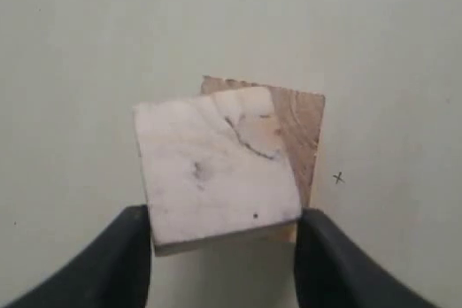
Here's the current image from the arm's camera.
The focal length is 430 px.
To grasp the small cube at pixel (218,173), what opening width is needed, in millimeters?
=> Roughly 39 millimetres.
